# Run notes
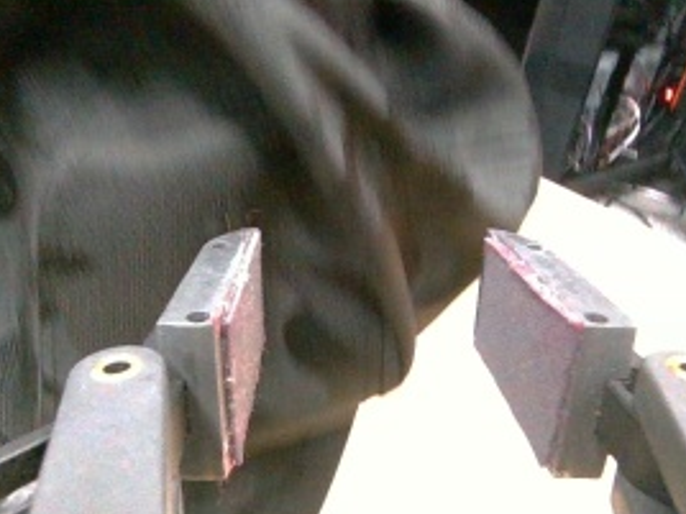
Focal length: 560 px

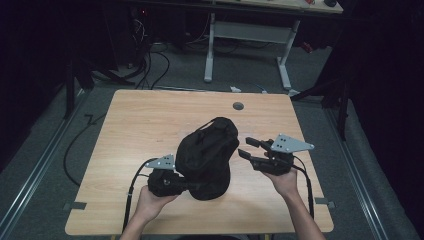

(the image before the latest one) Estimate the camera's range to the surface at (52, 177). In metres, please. About 0.131 metres from the camera.
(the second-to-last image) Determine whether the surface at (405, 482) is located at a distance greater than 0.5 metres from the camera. no
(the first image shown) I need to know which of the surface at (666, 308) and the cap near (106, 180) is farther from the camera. It's the surface at (666, 308).
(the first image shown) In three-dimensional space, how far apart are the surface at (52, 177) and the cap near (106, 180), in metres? ~0.014 metres
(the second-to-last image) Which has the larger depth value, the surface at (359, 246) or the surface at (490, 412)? The more distant is the surface at (490, 412).
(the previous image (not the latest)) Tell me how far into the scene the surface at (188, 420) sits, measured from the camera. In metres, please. About 0.076 metres.
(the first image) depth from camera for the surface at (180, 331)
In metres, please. About 0.073 metres.
